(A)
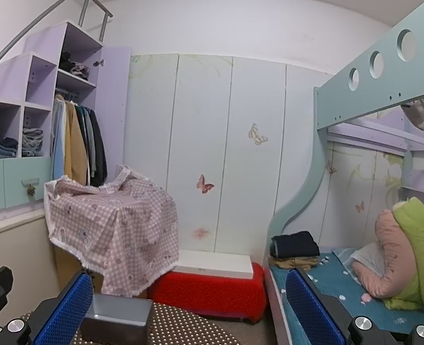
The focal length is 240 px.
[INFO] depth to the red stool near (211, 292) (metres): 1.4
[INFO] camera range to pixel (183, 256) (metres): 1.6
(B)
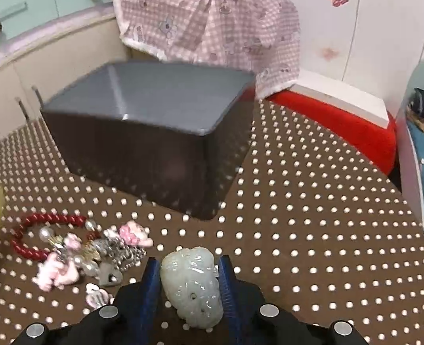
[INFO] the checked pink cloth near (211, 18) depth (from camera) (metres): 0.7
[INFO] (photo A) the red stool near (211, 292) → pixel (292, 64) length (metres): 1.7
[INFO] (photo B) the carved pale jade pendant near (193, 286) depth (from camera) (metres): 0.1
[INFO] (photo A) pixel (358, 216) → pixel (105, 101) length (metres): 2.1
